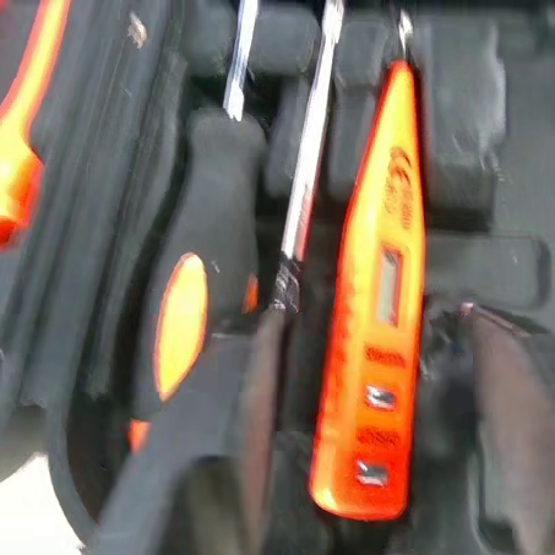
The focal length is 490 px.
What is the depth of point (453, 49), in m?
0.121
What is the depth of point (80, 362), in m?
0.102
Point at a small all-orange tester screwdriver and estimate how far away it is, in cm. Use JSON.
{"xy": [375, 308], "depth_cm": 10.1}
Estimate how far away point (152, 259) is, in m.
0.115
